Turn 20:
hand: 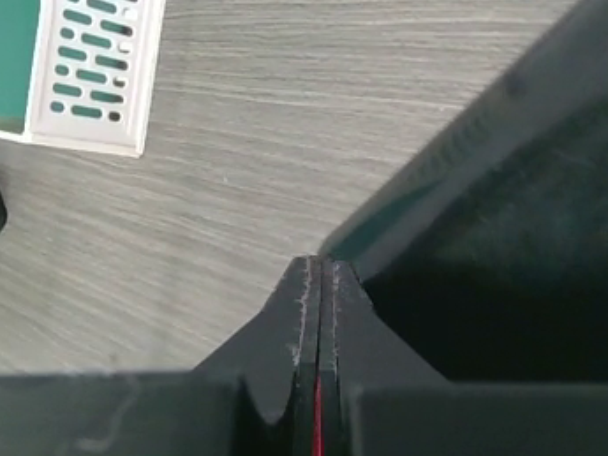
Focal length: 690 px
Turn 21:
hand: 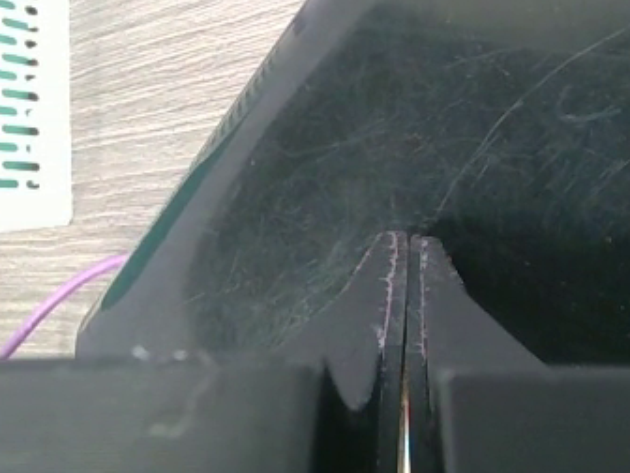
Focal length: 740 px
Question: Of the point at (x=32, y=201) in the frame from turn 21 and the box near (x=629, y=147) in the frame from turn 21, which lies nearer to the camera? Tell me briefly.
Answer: The box near (x=629, y=147) in the frame from turn 21 is closer.

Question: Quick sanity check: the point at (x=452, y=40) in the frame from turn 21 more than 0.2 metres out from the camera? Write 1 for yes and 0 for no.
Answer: 0

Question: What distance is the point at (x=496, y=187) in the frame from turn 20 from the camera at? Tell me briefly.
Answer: It's 0.133 metres away.

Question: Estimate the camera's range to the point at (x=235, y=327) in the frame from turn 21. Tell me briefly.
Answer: About 0.181 metres from the camera.

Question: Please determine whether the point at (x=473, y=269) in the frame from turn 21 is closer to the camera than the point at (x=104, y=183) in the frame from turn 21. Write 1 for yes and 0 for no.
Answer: 1

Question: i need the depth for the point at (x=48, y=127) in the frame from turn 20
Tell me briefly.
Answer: It's roughly 0.450 metres from the lens.

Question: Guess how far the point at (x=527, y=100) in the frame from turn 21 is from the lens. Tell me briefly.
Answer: Close to 0.137 metres.

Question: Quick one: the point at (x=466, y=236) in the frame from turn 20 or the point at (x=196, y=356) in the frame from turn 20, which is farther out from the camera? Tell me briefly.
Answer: My answer is the point at (x=196, y=356) in the frame from turn 20.

